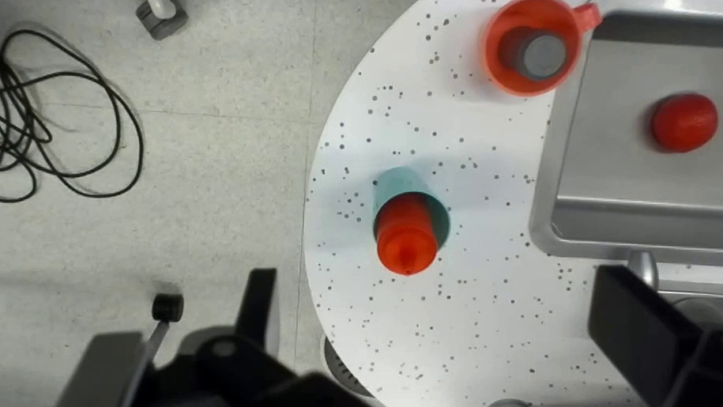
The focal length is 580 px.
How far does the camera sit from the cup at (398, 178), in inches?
15.4
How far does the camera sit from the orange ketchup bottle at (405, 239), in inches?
12.2
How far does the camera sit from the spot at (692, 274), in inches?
17.4
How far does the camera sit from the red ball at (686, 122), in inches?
17.5
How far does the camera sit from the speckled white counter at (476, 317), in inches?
18.0
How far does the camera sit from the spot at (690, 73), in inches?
18.1
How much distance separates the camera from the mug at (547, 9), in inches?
13.4
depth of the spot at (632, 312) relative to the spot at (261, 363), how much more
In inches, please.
1.4
